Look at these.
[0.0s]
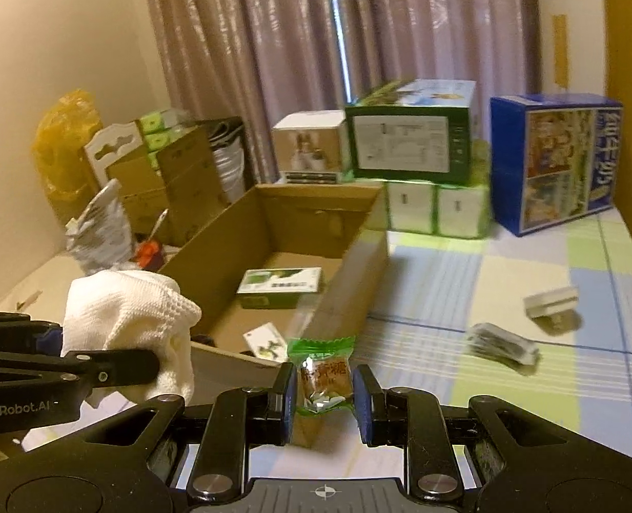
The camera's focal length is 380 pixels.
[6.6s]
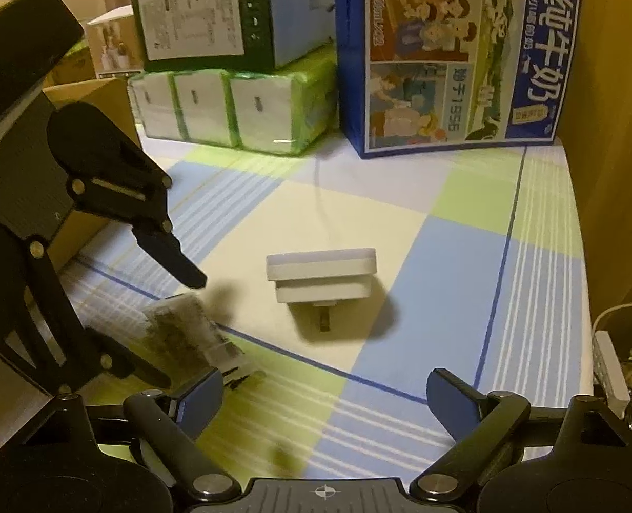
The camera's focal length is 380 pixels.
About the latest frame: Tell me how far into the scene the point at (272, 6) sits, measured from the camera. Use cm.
Around 31.4 cm.

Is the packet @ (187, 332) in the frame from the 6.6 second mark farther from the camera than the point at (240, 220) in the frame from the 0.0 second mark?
Nope.

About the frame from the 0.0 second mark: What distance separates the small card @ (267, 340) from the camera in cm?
Around 45.7 cm.

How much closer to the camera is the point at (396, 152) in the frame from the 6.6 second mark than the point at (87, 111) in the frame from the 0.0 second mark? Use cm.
99.3 cm.

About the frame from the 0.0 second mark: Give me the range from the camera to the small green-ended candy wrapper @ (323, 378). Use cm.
Around 13.8 cm.

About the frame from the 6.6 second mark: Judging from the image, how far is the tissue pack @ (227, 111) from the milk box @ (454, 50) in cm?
Around 25.6 cm.

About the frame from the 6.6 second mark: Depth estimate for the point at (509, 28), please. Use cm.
Around 32.2 cm.

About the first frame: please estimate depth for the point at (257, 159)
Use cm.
Around 186.9 cm.

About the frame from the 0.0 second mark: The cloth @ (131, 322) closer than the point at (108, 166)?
Yep.

